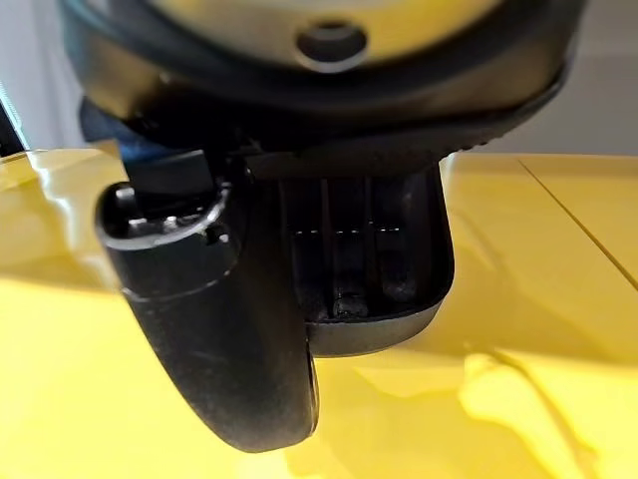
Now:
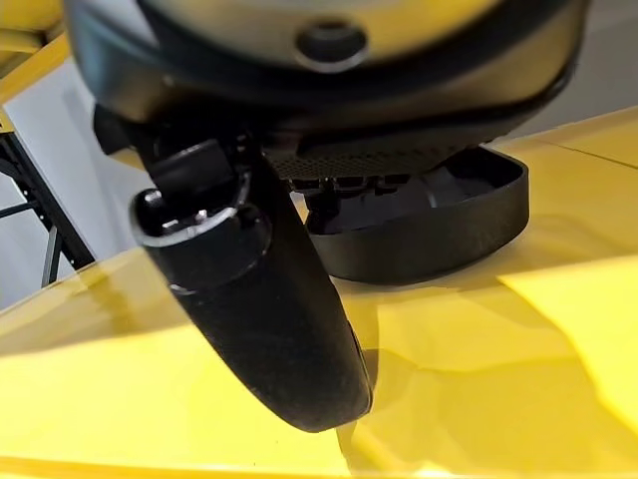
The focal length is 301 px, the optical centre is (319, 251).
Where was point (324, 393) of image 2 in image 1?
on the gripper
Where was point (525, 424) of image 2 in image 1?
out of view
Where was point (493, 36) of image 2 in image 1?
on the gripper
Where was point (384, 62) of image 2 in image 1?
on the gripper
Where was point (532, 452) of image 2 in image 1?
out of view
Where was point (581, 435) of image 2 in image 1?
out of view
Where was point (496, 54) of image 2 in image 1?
on the gripper
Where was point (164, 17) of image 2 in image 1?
on the gripper
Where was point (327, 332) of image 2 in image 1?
on the gripper
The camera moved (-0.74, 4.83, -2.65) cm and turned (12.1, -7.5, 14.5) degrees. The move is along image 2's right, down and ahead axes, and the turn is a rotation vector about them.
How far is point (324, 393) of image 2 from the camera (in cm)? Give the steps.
In image 1: it moves with the camera, so can't triangulate
Estimated depth: about 6.5 cm
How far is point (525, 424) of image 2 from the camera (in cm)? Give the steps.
In image 1: out of view, so can't triangulate
Estimated depth: about 9.3 cm
